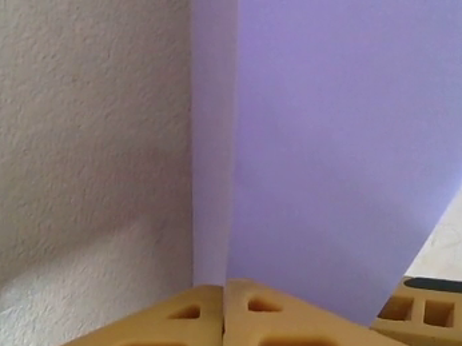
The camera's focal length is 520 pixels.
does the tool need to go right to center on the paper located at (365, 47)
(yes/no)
Yes.
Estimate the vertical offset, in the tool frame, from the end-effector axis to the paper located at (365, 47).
3.6cm up.
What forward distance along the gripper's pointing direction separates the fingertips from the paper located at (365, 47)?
~3.8cm.
